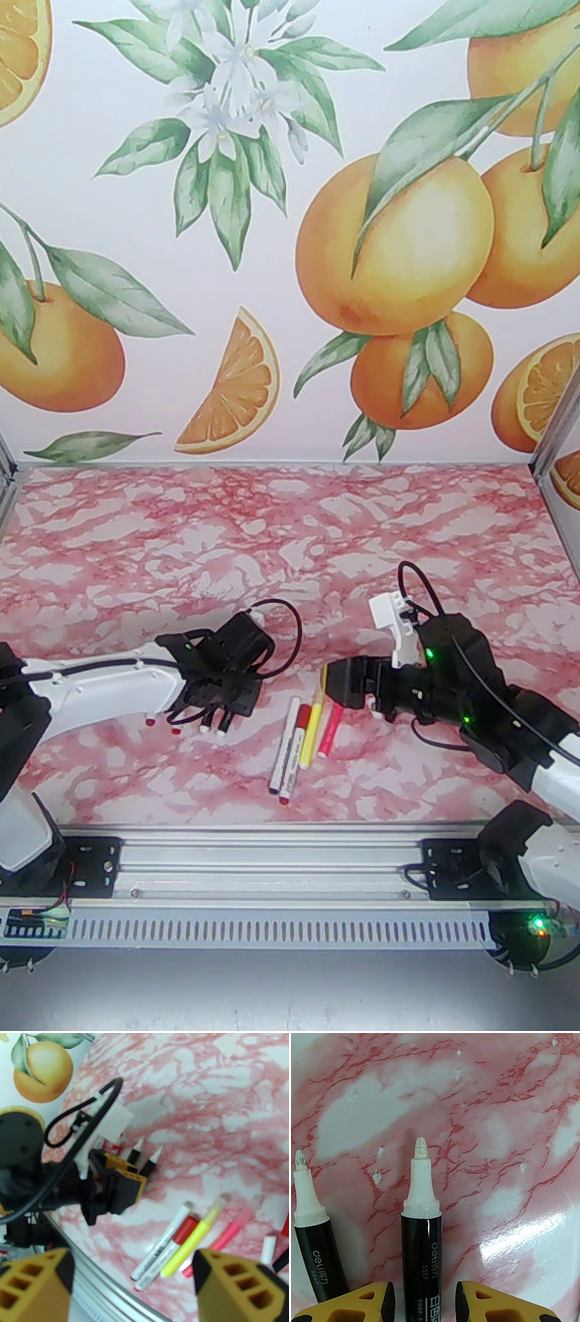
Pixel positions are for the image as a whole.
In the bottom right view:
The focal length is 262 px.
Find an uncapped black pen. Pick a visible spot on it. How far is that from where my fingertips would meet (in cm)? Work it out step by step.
Where the fingertips would meet: pixel (410, 1283), depth ≈ 9.2 cm
Uncapped black pen: pixel (421, 1235), depth ≈ 8.5 cm
Forward = object depth - fingertip depth = 8.5 - 9.2 = -0.7 cm
Right of the fingertips ≈ 0.4 cm
Down from the fingertips ≈ -2.2 cm
Straight-line distance = sqrt(forward^2 + right^2 + down^2) = sqrt((-0.7)^2 + 0.4^2 + (-2.2)^2) = 2.3 cm
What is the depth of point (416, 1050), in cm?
9.5
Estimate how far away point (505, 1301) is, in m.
0.07
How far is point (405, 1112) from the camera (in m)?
0.10
